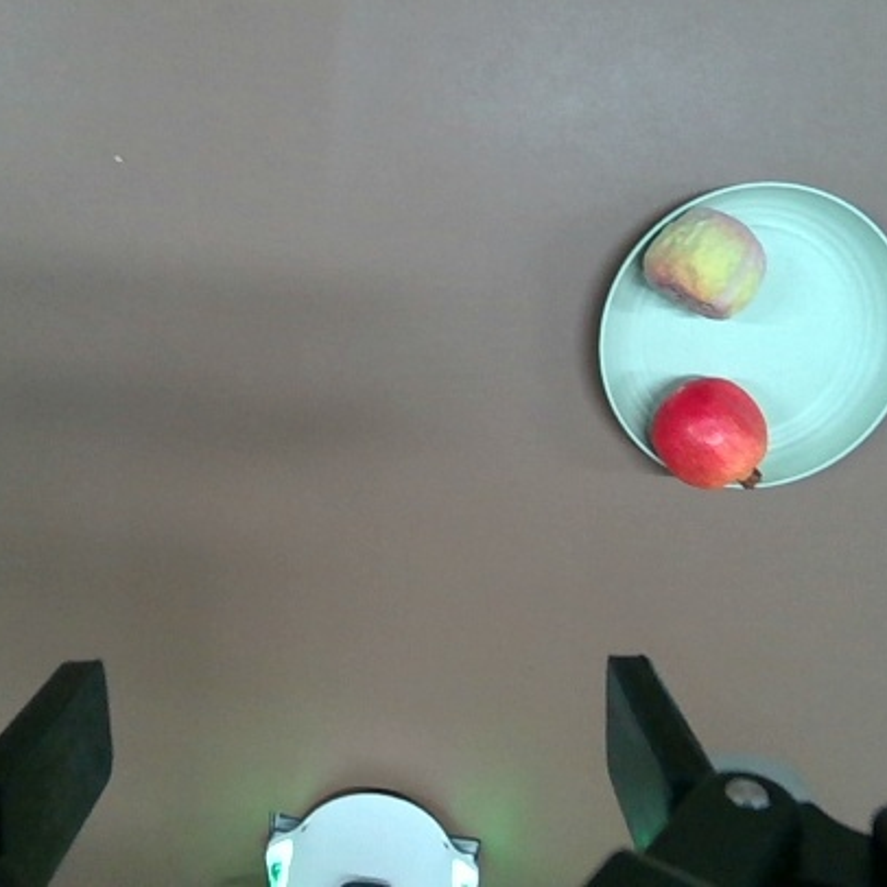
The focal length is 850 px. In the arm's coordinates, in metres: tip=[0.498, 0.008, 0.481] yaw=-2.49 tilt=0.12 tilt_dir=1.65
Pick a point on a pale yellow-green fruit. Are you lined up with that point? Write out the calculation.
Pale yellow-green fruit: at (706, 263)
Going straight down, the gripper lands at: (435, 307)
Gap right in the image ≈ 0.176 m
Gap up in the image ≈ 0.039 m
Image right, in the arm's axes = (cos(yaw), sin(yaw)) = (cos(-2.49), sin(-2.49)) = (-0.795, -0.606)
Image up, in the arm's axes = (-sin(yaw), cos(yaw)) = (0.606, -0.795)
Move = gap right × image right + gap up × image up = 0.176 × (-0.795, -0.606) + 0.039 × (0.606, -0.795) = (-0.116, -0.138) m
Target = tip + move = (0.498, 0.008) + (-0.116, -0.138) = (0.382, -0.130) m
Distance to move = √((-0.116)² + (-0.138)²) = 0.180 m
Lined up (within 0.02 m)? 0.180 ≥ 0.02, so no
